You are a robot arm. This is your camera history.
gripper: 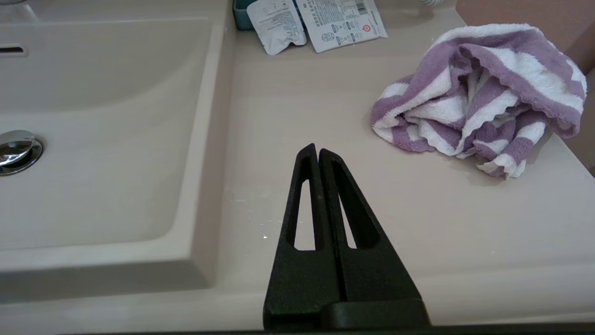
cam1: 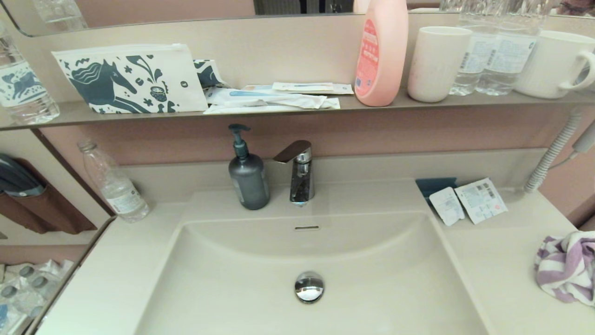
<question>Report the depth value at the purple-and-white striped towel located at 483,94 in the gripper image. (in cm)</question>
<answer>Approximately 29.2 centimeters.</answer>
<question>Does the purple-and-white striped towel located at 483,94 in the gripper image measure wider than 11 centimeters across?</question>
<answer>Yes.</answer>
